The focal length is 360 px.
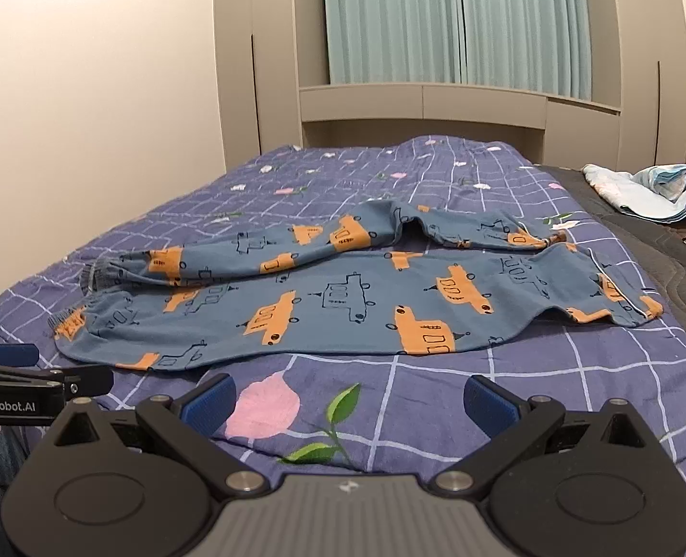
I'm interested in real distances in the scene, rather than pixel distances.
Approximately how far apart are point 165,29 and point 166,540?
2124mm

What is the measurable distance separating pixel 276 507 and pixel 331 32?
2554mm

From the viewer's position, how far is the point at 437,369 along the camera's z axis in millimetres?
228

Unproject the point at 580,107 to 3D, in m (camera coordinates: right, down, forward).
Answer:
(1.242, -0.921, 1.414)

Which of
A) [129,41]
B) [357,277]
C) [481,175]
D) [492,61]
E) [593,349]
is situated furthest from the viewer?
[492,61]

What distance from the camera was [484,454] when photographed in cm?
6.0

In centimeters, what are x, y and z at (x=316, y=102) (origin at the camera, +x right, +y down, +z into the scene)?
(-15.2, -98.7, 182.3)

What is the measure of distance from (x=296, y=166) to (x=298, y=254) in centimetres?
74.2

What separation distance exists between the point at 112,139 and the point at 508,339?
169.7 cm

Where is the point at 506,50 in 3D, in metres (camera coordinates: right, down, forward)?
(1.010, -1.450, 1.728)

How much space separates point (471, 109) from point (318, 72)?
3.378ft

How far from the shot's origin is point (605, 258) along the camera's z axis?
34.8cm

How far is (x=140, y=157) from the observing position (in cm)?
146.0

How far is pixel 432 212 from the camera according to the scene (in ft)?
1.612

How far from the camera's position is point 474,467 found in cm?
5.6

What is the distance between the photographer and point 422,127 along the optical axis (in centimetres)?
183.5

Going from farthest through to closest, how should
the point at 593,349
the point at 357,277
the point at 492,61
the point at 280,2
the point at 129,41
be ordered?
the point at 492,61 → the point at 280,2 → the point at 129,41 → the point at 357,277 → the point at 593,349

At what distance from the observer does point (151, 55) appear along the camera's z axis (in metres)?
1.352

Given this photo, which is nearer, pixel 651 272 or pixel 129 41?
pixel 651 272

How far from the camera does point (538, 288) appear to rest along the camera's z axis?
309 millimetres

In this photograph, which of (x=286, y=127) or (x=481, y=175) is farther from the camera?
(x=286, y=127)

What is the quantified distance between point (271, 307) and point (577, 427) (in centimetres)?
28.5

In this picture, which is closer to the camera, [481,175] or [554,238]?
[554,238]
